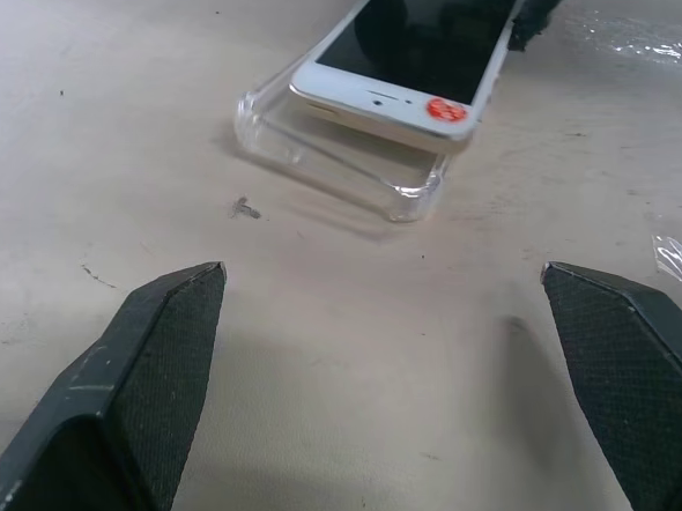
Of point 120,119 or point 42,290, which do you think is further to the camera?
point 120,119

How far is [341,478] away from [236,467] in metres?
0.02

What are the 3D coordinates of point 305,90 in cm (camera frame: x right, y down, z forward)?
(-1.0, -4.7, 12.9)

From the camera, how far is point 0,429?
0.257 ft

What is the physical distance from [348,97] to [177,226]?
0.06 meters

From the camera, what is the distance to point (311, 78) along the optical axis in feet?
0.43

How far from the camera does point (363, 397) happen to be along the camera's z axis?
90 millimetres

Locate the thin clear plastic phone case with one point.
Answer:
(334, 154)

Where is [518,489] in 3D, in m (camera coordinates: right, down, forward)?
(0.032, 0.042, 0.081)

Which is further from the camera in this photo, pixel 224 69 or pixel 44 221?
pixel 224 69

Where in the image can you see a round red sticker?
(446, 109)

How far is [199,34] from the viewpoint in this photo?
6.37 inches

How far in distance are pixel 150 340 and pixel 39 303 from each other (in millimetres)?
45

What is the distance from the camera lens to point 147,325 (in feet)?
0.22

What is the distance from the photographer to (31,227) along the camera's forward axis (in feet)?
0.35

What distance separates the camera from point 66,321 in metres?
0.09

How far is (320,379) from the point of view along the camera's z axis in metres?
0.09

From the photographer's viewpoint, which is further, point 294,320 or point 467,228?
point 467,228

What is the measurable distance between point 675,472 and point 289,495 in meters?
0.06
